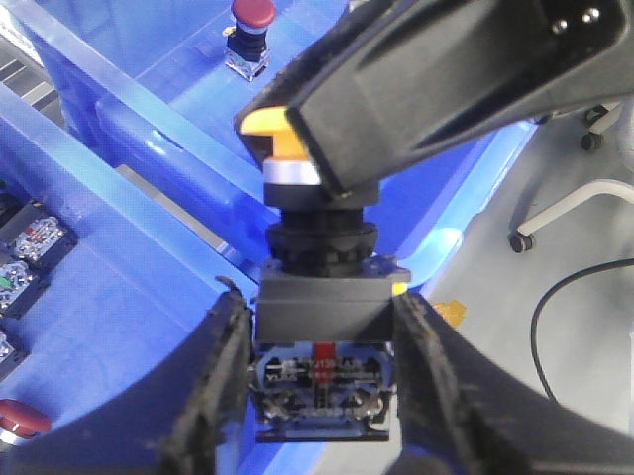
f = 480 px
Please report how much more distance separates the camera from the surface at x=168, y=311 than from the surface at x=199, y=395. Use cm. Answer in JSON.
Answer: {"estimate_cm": 30.6}
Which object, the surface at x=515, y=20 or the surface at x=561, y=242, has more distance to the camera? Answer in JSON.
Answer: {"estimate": "surface at x=561, y=242"}
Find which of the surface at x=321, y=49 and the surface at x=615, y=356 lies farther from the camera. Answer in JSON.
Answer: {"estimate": "surface at x=615, y=356"}
